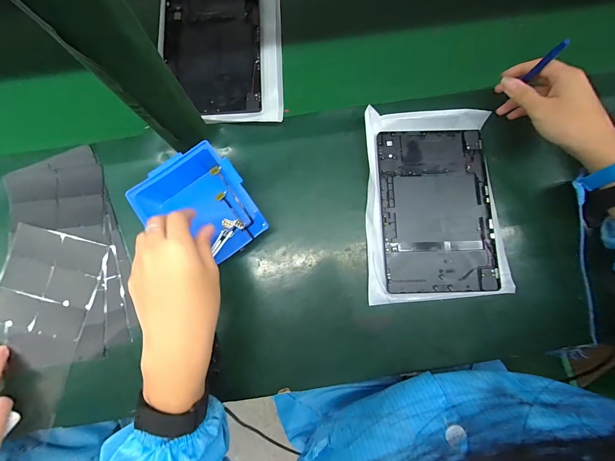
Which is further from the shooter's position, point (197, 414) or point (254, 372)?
point (254, 372)

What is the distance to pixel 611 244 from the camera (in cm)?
32.9

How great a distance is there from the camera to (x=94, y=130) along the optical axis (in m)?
0.63

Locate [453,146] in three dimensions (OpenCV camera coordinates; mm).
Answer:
(217, -125, 409)

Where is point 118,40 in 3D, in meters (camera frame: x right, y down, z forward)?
(-0.158, -0.159, 0.231)

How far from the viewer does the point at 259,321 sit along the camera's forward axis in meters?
0.39

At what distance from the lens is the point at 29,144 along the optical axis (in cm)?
57.5

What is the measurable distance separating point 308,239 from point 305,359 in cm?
16.2

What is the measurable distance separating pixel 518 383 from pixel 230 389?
34.1cm

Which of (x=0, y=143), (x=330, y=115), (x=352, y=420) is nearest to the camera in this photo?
(x=352, y=420)

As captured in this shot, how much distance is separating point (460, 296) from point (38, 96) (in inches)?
33.47

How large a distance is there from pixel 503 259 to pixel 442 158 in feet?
0.54

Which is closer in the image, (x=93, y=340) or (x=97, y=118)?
(x=93, y=340)

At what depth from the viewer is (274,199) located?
40.3 cm

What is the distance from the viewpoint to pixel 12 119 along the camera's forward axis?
545 millimetres

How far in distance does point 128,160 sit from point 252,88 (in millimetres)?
219

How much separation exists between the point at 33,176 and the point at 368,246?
1.624ft

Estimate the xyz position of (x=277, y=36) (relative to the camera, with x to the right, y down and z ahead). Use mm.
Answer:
(-48, -315, 448)

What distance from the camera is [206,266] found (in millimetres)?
282

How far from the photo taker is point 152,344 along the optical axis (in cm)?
24.6

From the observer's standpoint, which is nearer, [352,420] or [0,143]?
[352,420]

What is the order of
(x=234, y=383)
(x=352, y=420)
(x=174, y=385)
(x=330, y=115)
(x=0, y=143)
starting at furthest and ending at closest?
(x=0, y=143) > (x=330, y=115) > (x=234, y=383) > (x=352, y=420) > (x=174, y=385)

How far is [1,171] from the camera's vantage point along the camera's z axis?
1.319 ft
